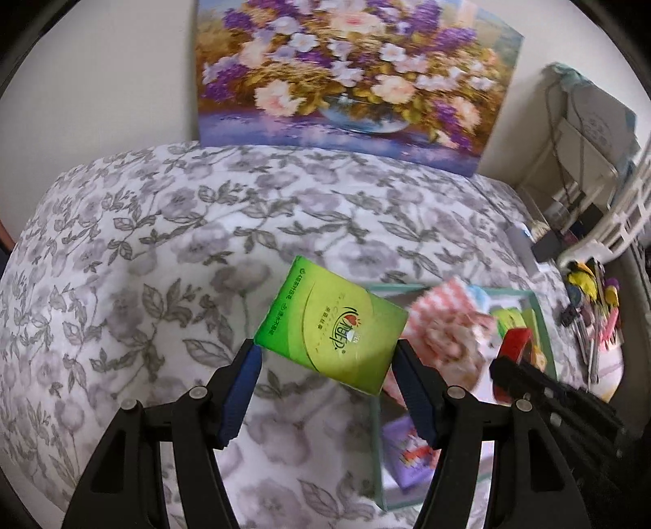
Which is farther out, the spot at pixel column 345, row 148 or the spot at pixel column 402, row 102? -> the spot at pixel column 345, row 148
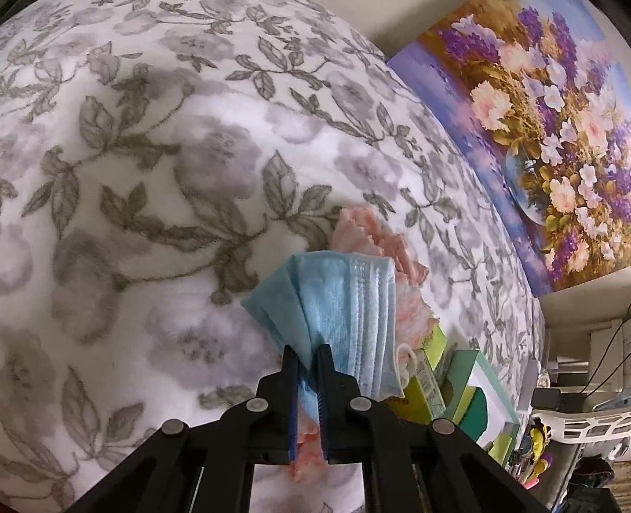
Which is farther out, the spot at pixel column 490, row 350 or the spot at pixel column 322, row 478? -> the spot at pixel column 490, row 350
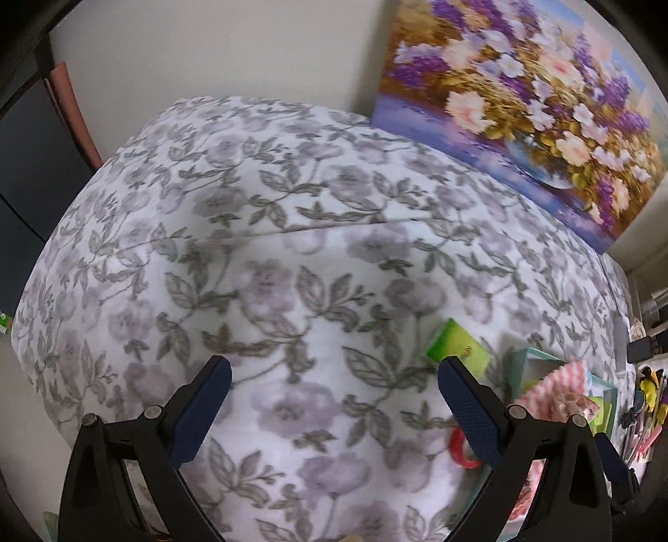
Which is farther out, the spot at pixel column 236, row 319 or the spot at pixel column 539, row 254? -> the spot at pixel column 539, row 254
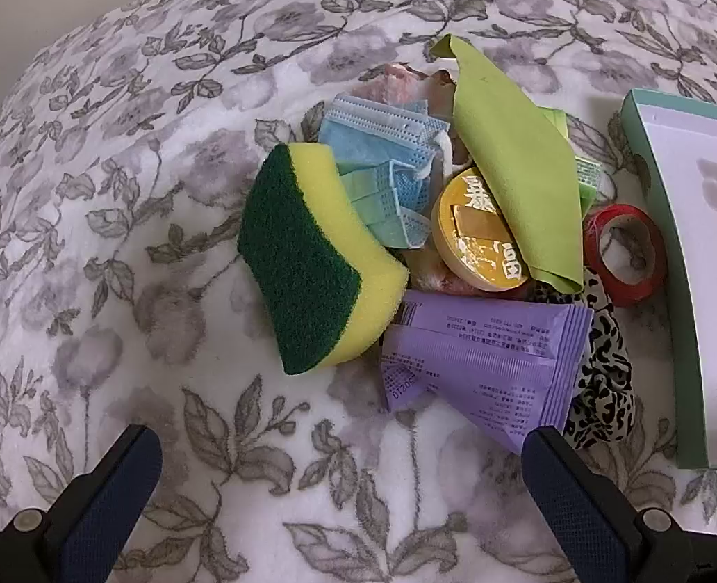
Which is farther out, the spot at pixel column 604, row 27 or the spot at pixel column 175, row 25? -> the spot at pixel column 175, row 25
